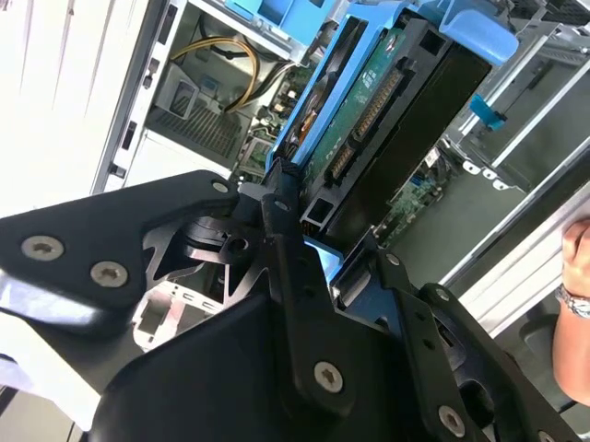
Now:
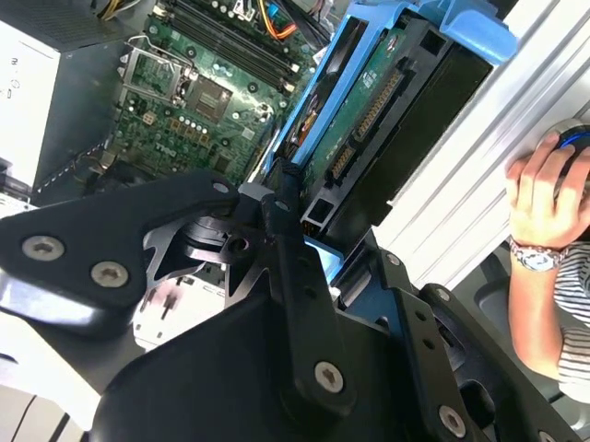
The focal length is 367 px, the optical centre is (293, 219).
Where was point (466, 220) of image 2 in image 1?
[522, 272]
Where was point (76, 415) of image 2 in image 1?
on the gripper
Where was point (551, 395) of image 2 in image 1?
[564, 404]
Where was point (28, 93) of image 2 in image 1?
hidden
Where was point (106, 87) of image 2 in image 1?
hidden
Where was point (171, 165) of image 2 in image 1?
hidden
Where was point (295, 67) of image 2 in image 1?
hidden
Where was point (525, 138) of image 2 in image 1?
[582, 205]
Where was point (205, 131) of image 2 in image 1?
hidden
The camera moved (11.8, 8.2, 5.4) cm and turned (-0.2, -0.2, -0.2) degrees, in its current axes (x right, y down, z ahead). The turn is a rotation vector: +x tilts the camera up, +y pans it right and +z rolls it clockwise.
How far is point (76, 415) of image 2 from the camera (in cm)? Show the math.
In image 1: it moves with the camera, so can't triangulate
Depth: about 6.2 cm
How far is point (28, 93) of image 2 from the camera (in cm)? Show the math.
In image 1: hidden, so can't triangulate
Depth: about 28.2 cm
